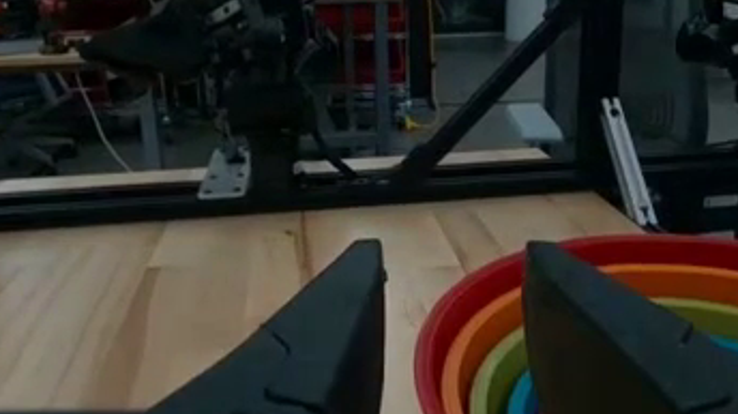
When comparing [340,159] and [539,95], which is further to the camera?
[539,95]

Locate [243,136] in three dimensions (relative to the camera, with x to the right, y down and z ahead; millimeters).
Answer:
(-133, -77, 749)

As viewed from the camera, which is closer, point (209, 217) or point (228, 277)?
point (228, 277)

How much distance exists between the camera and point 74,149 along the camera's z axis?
366.1cm

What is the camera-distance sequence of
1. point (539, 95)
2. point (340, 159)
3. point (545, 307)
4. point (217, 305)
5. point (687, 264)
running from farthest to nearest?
point (539, 95), point (340, 159), point (217, 305), point (687, 264), point (545, 307)

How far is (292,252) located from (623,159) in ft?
1.19

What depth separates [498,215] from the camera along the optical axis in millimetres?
730

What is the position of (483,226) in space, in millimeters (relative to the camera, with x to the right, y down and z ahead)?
(117, 19, 706)

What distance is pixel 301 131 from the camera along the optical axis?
0.76 m

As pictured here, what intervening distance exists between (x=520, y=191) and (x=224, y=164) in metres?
0.35

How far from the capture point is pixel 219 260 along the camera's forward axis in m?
0.65

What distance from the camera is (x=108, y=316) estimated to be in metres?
0.56

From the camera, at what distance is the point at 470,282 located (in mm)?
350

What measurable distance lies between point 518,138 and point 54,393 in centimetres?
137.6

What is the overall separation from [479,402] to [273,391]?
0.811 feet

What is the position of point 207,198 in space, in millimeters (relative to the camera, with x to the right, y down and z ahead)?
(-172, -10, 754)

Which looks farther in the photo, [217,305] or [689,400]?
[217,305]

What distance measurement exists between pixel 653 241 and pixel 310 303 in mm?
331

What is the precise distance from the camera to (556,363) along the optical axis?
91 mm

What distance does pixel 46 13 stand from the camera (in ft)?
9.00

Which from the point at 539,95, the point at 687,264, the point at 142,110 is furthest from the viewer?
the point at 142,110

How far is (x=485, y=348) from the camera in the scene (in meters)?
0.33

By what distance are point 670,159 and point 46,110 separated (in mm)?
3367
